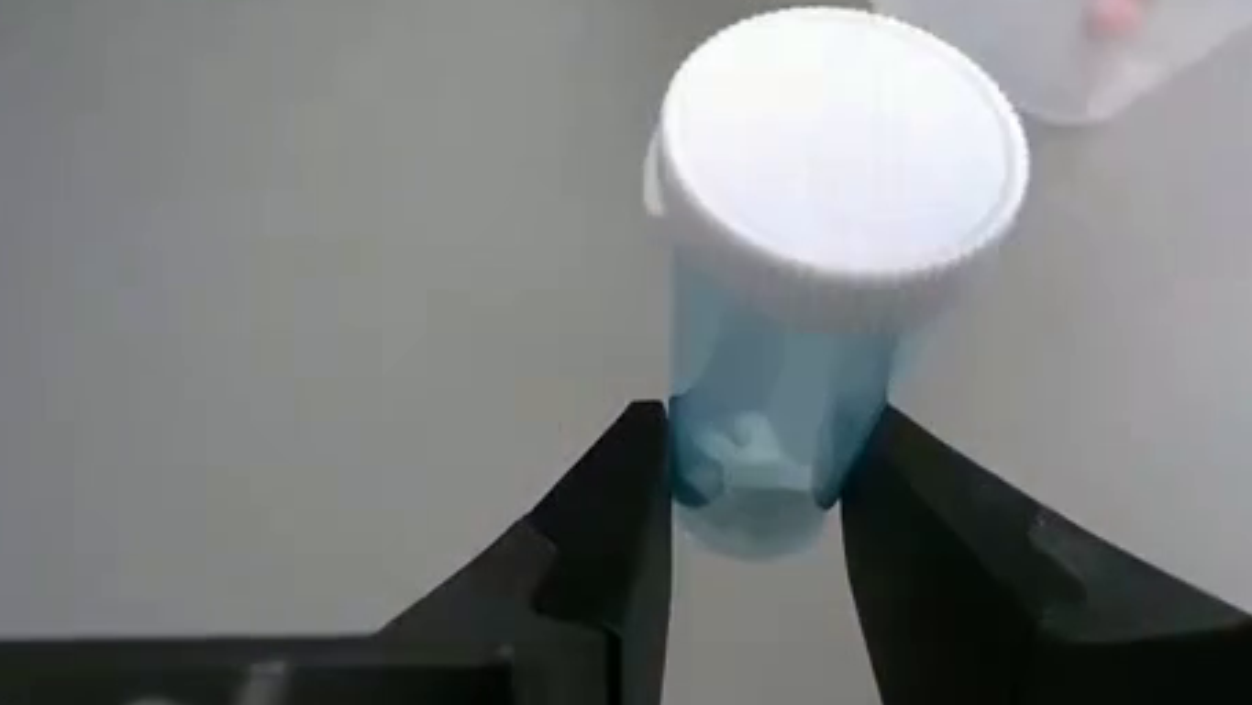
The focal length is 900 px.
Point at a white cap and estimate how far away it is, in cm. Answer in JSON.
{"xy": [840, 163], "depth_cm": 5.7}
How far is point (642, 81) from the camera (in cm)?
36.2
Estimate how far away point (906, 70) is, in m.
0.062
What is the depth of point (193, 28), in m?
0.383
